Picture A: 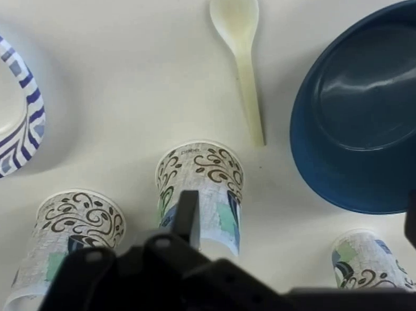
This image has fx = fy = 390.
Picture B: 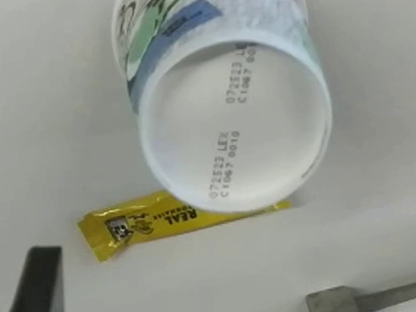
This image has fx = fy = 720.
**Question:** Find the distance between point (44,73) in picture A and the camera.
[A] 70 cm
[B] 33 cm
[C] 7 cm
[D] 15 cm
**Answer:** [B] 33 cm

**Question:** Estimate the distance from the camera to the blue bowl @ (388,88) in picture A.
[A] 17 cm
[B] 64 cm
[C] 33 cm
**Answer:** [C] 33 cm

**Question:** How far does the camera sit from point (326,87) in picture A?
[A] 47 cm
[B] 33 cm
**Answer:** [B] 33 cm

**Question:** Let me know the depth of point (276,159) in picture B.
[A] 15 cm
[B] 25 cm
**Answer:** [B] 25 cm

